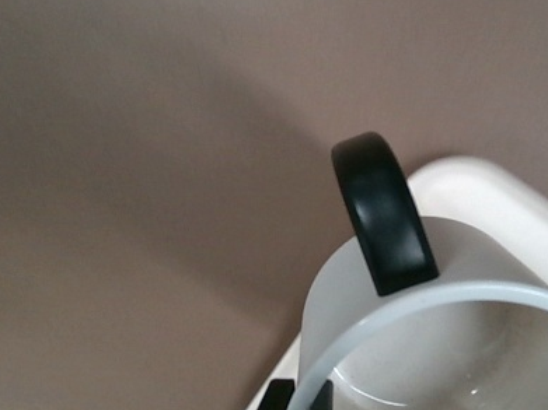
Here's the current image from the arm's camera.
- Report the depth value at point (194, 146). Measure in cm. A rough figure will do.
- Roughly 28 cm.
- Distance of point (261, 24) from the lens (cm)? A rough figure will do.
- The depth is 27 cm.
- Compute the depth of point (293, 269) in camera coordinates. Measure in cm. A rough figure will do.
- 28 cm.
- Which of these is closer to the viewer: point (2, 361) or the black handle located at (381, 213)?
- Pretty sure it's the black handle located at (381, 213).
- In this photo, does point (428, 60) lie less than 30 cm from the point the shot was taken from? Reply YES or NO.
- YES
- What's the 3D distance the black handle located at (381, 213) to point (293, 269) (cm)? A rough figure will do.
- 16 cm
